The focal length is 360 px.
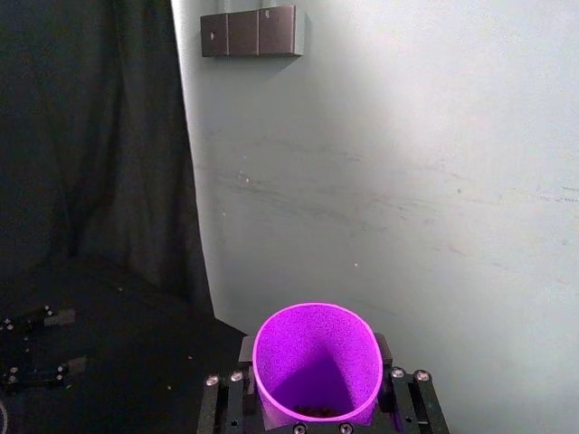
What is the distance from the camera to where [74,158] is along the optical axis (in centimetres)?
81.6

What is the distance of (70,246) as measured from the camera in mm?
859

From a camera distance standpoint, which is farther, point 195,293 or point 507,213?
point 195,293

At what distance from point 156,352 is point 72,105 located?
1.895 feet

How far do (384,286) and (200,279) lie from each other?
50.7 cm

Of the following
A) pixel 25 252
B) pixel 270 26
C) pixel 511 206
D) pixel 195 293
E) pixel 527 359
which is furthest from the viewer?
pixel 195 293

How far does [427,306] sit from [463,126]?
0.361 metres

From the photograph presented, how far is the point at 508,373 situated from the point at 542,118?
46.9 centimetres

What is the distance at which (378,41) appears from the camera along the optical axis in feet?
2.138

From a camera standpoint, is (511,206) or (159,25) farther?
(159,25)

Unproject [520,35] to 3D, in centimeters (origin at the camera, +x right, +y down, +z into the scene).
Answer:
(35.0, -27.5, 53.3)

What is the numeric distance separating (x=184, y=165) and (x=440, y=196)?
0.611m

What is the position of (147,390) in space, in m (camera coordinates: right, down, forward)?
(-0.203, 0.248, 0.507)

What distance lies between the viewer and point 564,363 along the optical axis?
2.015ft

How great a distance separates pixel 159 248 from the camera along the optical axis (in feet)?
3.222

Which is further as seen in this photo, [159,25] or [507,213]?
[159,25]

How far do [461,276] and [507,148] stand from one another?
0.246 meters

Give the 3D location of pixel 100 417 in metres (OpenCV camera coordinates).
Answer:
(-0.251, 0.267, 0.471)

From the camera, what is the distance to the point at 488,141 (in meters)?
0.592

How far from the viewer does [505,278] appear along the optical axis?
2.074 feet

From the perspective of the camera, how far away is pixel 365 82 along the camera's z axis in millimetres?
685

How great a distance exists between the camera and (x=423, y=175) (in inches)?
26.28

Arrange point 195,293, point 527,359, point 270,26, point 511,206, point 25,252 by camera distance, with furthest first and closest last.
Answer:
point 195,293 → point 25,252 → point 270,26 → point 527,359 → point 511,206
